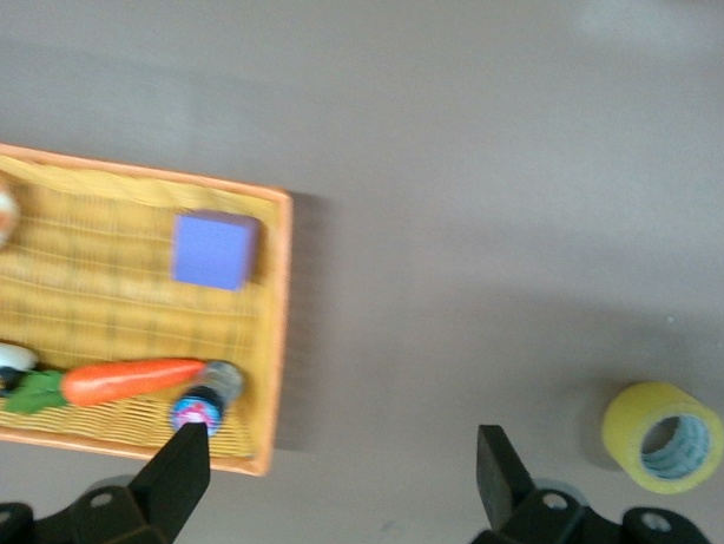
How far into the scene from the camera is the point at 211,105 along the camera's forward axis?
17.78 inches

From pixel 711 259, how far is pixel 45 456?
30.57 inches

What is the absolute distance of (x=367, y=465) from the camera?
528 mm

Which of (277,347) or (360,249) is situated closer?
(277,347)

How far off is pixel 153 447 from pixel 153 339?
110mm

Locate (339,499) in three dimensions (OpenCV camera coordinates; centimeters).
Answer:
(-2.7, 27.0, 53.6)

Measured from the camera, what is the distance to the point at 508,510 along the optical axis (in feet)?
0.373

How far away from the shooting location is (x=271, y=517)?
540 millimetres

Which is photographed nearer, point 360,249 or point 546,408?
point 360,249

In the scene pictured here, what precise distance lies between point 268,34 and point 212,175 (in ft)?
0.476

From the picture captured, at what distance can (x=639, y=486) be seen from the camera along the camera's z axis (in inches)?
21.10

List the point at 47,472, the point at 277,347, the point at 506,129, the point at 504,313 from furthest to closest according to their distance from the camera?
the point at 47,472, the point at 504,313, the point at 506,129, the point at 277,347

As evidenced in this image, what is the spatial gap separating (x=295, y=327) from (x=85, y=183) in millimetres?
244

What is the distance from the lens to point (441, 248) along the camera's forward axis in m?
0.480

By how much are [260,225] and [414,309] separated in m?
0.183

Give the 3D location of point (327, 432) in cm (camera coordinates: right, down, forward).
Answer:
(-4.0, 18.3, 51.9)

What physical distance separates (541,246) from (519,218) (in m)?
0.039

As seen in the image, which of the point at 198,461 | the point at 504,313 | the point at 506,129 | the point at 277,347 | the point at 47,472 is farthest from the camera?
the point at 47,472

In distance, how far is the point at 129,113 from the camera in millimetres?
453

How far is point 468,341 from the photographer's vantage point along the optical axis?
50.0cm

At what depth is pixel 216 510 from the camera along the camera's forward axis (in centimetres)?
53.8

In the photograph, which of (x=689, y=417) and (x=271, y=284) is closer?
(x=271, y=284)

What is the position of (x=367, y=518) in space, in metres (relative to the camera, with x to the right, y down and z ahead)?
(0.006, 0.296, 0.541)
